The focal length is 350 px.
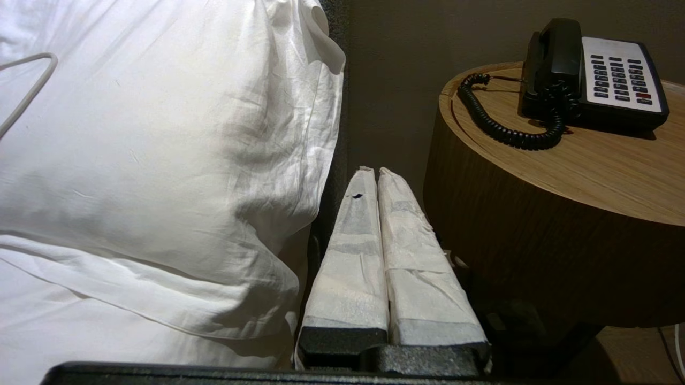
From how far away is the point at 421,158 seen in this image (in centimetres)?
83.8

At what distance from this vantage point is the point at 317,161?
1.322 feet

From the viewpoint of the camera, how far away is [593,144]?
1.296ft

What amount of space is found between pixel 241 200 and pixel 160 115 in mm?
96

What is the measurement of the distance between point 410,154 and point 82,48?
2.160ft

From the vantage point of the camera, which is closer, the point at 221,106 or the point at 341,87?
the point at 221,106

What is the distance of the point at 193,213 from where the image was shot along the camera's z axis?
0.258 metres

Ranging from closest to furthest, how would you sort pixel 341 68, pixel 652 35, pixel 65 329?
pixel 65 329 < pixel 341 68 < pixel 652 35

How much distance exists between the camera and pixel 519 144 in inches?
15.33

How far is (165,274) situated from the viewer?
0.855 ft

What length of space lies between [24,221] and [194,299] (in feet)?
0.460

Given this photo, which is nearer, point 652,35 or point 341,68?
point 341,68

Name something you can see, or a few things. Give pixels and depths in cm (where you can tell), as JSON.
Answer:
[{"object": "black coiled cord", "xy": [500, 132]}, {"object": "black phone handset", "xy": [553, 53], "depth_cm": 43.5}]

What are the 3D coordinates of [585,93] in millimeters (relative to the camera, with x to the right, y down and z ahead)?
(292, -125, 419)

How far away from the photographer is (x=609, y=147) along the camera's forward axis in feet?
1.276

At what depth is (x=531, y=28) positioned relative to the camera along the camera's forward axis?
2.119ft

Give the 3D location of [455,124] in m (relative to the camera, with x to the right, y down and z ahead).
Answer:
(0.134, -0.087, 0.420)

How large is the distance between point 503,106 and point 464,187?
5.51 inches
